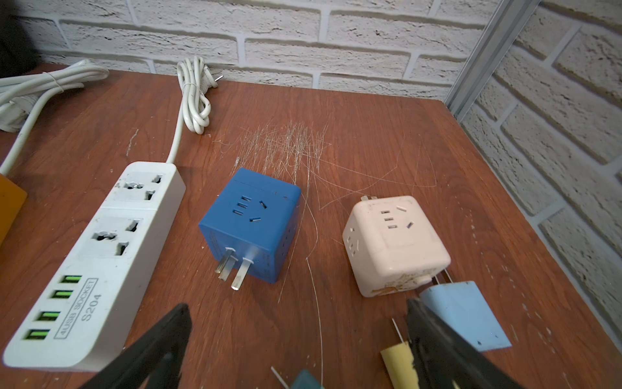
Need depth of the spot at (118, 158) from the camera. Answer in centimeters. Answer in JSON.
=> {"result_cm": 25.7}
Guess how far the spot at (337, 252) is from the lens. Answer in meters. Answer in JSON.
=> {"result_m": 0.203}
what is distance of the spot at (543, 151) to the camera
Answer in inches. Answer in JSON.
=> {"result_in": 11.7}
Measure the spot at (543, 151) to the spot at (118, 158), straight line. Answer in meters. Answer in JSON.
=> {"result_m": 0.548}
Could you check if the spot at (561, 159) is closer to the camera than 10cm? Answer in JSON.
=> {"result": false}
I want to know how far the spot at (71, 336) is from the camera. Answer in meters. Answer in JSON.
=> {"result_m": 0.128}
